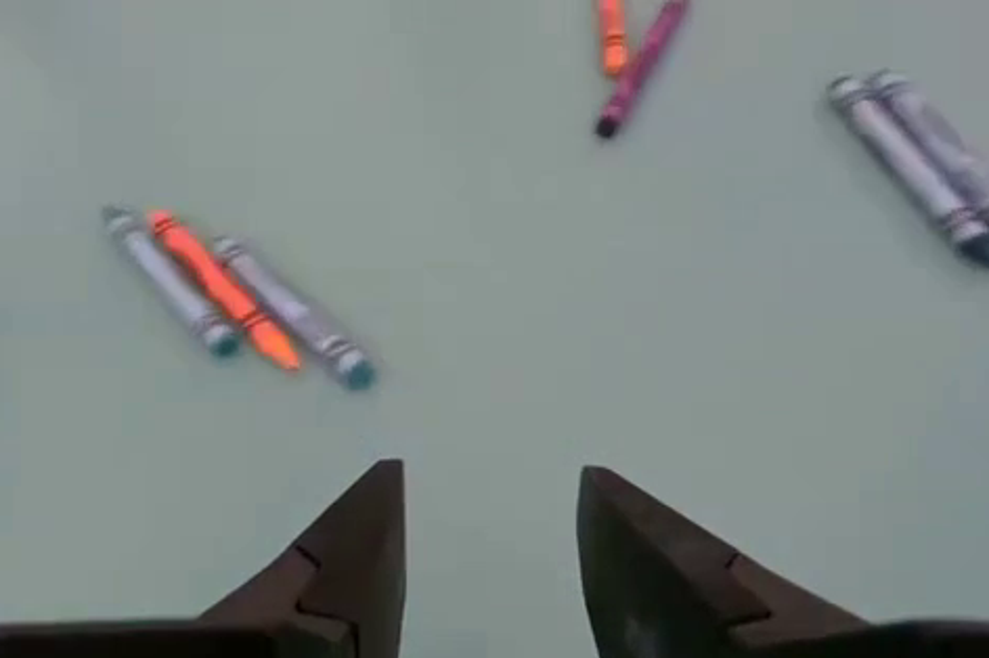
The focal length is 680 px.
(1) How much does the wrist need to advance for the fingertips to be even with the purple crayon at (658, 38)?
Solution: 20.7 centimeters.
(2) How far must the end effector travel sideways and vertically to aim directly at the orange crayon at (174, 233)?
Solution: Left 10.6 centimeters; up 1.9 centimeters.
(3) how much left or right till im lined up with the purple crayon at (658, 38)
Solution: Right 8.0 centimeters.
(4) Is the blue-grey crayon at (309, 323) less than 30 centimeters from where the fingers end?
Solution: Yep.
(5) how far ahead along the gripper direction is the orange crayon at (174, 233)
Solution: 15.7 centimeters.
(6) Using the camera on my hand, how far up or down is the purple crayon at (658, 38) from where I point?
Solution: Up 8.9 centimeters.
